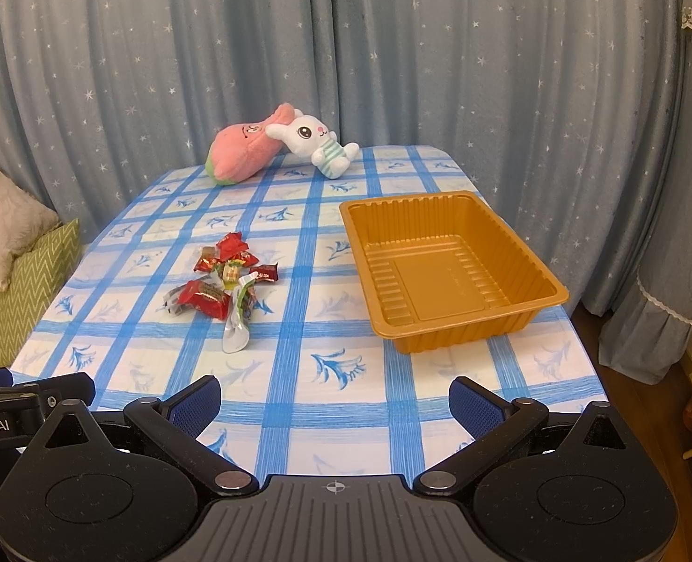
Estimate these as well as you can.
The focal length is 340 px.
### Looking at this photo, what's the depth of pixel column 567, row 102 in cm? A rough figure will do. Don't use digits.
Eighty-three centimetres

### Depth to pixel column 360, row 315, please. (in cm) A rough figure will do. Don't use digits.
Forty centimetres

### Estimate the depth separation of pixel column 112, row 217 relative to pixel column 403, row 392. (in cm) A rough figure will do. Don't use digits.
Seventy-one centimetres

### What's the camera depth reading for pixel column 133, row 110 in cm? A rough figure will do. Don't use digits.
Eighty-two centimetres

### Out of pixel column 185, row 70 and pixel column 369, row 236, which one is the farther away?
Pixel column 185, row 70

